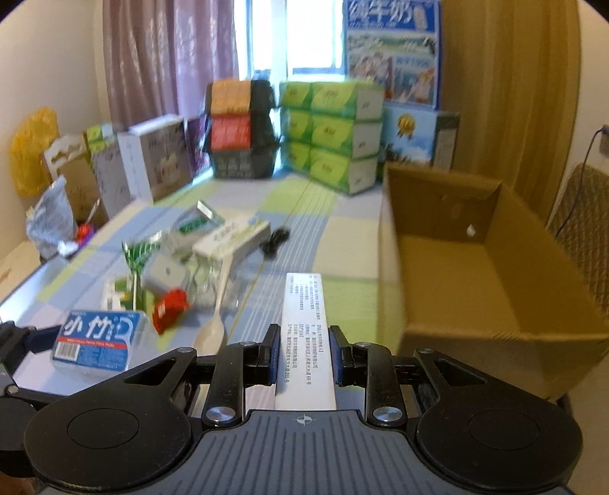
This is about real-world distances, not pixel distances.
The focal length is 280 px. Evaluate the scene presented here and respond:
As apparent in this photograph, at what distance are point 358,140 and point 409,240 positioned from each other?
0.24 metres

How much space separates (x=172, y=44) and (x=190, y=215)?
1.50 meters

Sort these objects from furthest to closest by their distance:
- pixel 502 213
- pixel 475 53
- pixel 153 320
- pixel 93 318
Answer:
1. pixel 475 53
2. pixel 502 213
3. pixel 153 320
4. pixel 93 318

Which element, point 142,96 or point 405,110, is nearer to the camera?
point 405,110

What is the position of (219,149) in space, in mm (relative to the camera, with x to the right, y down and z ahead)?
(-204, -284, 648)

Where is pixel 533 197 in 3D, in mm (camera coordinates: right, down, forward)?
(753, -217, 688)

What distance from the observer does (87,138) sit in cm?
115.7

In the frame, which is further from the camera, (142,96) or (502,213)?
(142,96)

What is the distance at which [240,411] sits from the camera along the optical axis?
0.193 feet

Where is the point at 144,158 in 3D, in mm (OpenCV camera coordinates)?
(-363, -242, 555)

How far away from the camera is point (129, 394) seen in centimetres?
5.7

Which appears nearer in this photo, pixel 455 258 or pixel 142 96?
pixel 455 258

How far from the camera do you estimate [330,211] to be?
566 mm

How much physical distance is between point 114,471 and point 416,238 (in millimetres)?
513

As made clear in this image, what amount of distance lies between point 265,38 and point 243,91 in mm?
1257

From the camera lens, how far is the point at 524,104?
0.53 m

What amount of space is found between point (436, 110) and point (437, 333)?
0.57m

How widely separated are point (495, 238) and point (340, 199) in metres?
0.33

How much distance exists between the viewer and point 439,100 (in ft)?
1.66

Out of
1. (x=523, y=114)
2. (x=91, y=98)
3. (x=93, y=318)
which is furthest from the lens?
(x=91, y=98)

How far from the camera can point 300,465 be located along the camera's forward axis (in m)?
0.04

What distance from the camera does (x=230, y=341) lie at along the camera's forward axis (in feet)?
1.06

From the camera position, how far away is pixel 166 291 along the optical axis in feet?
1.13
